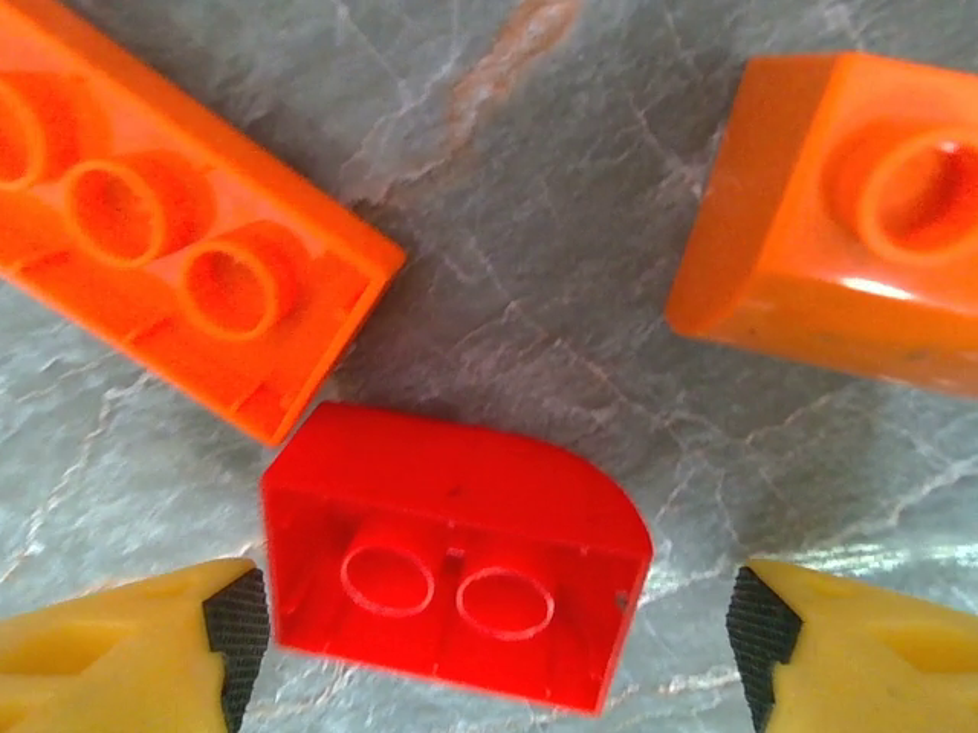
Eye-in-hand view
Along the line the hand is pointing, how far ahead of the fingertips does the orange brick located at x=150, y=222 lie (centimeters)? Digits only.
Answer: 0.7
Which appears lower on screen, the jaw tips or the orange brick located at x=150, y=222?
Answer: the jaw tips
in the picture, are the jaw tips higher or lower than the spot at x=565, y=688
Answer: higher
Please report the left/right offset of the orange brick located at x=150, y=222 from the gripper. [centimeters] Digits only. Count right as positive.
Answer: -4.4
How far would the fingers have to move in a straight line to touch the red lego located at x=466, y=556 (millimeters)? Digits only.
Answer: 16
